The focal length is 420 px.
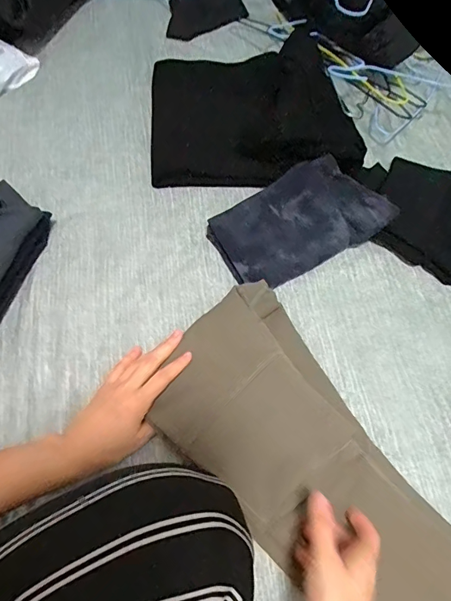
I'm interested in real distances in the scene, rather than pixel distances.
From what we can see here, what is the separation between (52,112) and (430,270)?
0.63m

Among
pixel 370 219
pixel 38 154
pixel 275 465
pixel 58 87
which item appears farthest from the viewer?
pixel 58 87

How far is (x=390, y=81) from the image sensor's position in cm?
65.2

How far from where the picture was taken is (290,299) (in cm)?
54.8

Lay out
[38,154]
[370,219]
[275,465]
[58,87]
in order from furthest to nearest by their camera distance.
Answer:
[58,87] → [38,154] → [370,219] → [275,465]

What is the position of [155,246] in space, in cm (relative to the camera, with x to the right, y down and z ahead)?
(-9.6, -7.4, 58.2)

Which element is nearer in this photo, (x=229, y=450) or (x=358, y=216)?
(x=229, y=450)

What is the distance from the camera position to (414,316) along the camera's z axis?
544mm

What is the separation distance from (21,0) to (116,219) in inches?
17.37

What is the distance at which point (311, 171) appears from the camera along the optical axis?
57.5 centimetres

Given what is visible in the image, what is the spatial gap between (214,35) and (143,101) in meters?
0.23

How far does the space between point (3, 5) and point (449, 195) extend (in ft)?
2.51

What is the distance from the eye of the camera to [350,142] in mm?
577

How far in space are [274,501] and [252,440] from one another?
6.2 cm

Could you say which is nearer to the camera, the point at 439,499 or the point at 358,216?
the point at 439,499

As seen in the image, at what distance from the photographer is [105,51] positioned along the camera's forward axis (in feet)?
2.55

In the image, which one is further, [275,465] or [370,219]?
[370,219]

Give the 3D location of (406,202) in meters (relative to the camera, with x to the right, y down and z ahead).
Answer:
(0.256, -0.138, 0.598)

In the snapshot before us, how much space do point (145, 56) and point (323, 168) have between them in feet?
1.39

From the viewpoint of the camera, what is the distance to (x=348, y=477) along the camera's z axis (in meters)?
0.45

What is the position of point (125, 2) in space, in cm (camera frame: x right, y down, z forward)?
(-19.9, -59.2, 84.2)

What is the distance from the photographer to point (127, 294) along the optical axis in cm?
54.5

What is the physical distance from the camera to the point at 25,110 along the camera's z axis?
697mm
